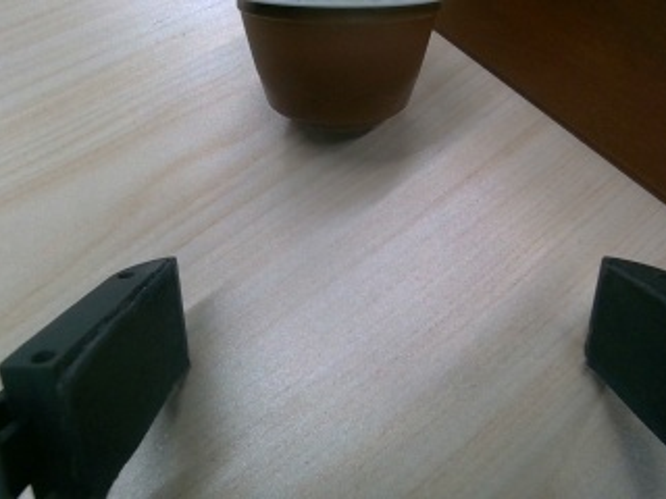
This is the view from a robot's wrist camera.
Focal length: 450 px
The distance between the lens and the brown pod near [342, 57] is 4 inches.
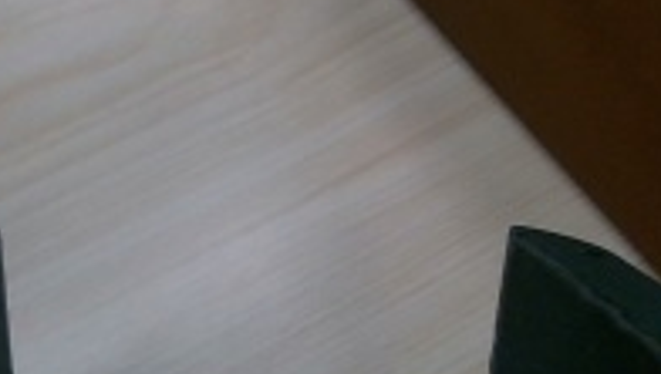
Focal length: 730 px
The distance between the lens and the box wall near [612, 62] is 6 inches.
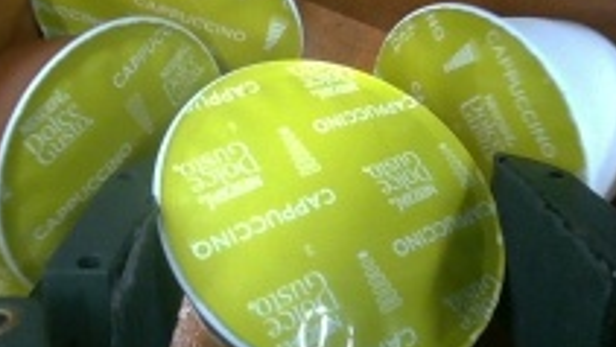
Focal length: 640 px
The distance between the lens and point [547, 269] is 3 inches.
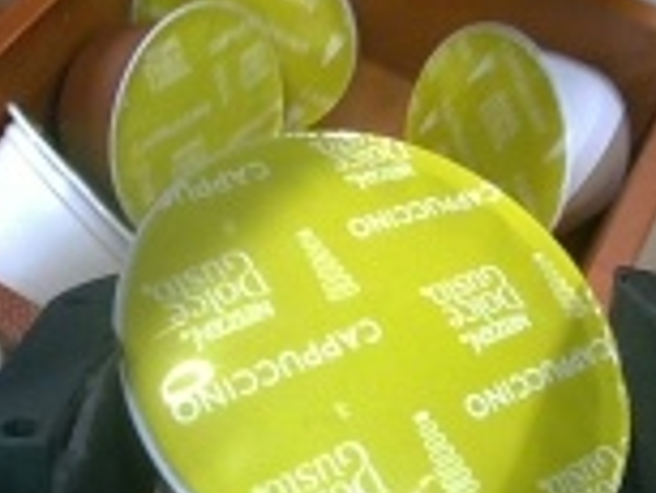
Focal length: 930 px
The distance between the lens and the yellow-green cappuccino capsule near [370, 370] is 3 inches.
